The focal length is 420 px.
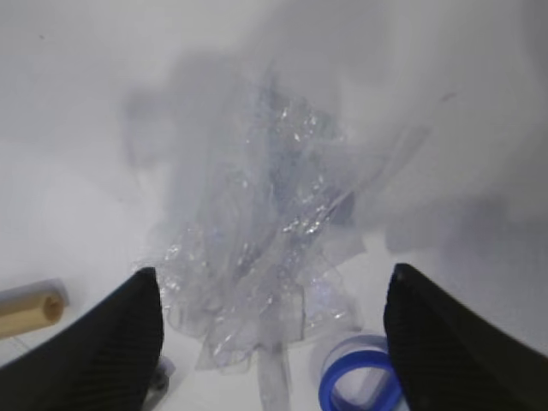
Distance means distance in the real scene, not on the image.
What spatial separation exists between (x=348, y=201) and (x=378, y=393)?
7.2cm

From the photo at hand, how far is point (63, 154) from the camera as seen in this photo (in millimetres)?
149

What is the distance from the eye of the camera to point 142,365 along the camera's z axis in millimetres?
103

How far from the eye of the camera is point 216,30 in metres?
0.134

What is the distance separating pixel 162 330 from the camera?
12.0 cm

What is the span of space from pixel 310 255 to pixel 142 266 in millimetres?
62

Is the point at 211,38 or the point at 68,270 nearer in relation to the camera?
the point at 211,38

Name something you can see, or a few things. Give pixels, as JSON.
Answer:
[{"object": "crumpled clear plastic sheet", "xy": [265, 231]}]

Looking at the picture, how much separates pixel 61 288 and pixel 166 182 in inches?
2.40

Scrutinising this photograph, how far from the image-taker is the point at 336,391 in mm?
159

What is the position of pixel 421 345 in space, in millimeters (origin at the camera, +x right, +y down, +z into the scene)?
(33, 35, 96)

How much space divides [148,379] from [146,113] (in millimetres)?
82

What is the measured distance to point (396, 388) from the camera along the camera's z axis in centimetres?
15.0

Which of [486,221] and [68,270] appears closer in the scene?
[486,221]

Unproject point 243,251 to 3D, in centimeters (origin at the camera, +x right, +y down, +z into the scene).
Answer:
(-1.1, 2.2, 15.0)

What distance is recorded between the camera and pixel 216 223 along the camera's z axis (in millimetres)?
149

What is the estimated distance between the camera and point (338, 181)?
14.1cm

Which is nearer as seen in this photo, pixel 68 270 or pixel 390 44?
pixel 390 44
